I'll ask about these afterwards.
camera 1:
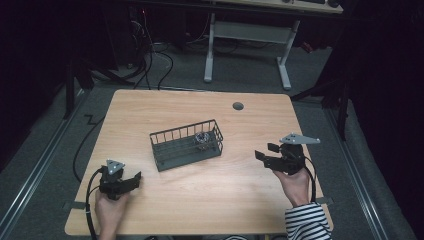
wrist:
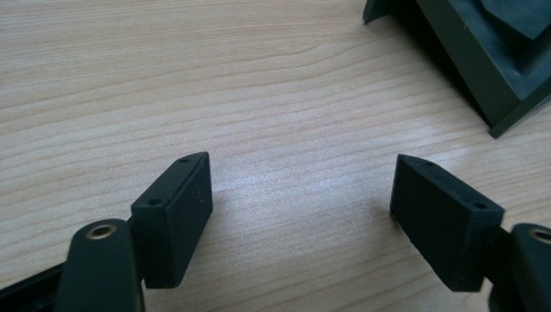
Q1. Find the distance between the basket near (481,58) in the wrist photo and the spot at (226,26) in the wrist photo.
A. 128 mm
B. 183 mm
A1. A.

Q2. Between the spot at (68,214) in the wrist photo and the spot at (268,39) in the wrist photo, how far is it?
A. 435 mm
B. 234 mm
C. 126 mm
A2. C.

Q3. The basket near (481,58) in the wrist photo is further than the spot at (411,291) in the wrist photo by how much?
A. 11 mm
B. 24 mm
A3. B.

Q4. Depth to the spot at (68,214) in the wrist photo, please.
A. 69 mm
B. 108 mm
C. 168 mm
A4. B.

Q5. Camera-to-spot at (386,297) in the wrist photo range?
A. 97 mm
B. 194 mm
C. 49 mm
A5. A.

